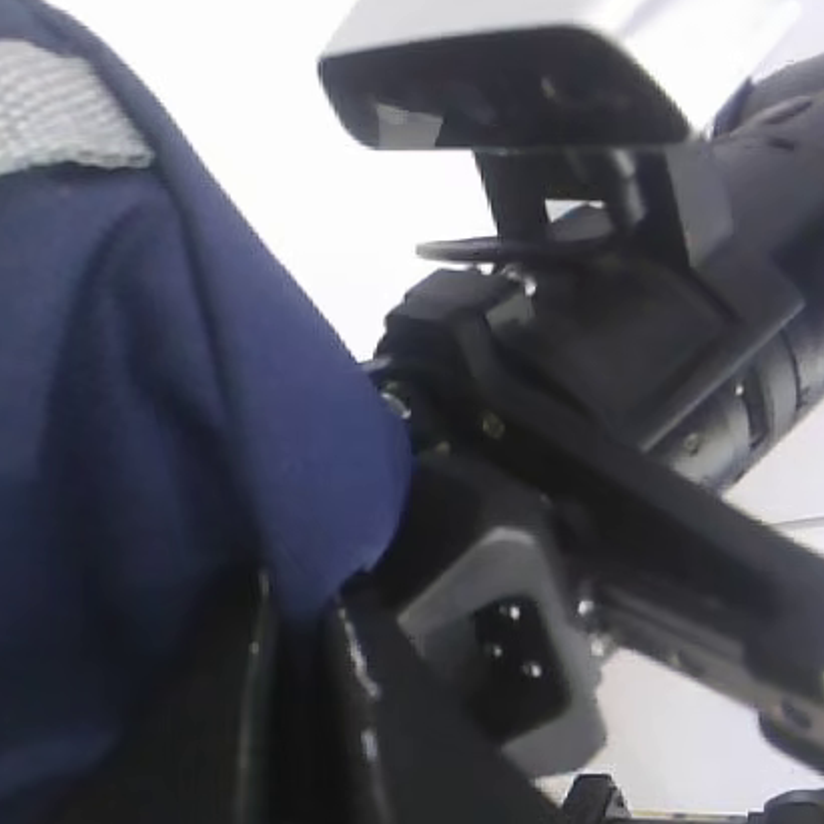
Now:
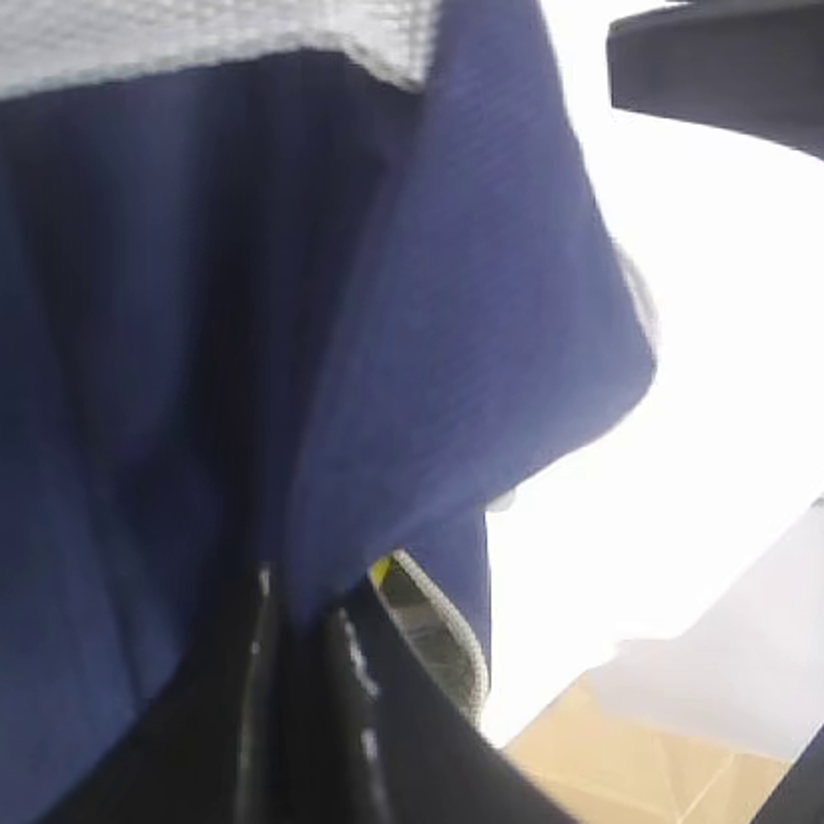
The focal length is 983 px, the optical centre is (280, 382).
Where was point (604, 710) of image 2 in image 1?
hidden
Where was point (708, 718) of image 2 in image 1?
hidden
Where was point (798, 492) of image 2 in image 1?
hidden
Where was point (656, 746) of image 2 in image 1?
hidden
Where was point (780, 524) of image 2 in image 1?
hidden
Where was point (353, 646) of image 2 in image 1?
on the gripper
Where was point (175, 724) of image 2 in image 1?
on the gripper
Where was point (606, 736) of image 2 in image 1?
hidden
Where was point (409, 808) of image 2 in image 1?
on the gripper
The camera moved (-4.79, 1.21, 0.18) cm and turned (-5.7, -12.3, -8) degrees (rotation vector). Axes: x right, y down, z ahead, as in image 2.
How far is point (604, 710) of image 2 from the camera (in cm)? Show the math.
Same point in image 1: hidden, so can't triangulate
Estimated depth ≈ 150.1 cm
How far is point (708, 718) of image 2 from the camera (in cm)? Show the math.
Same point in image 1: hidden, so can't triangulate
Estimated depth ≈ 134.5 cm
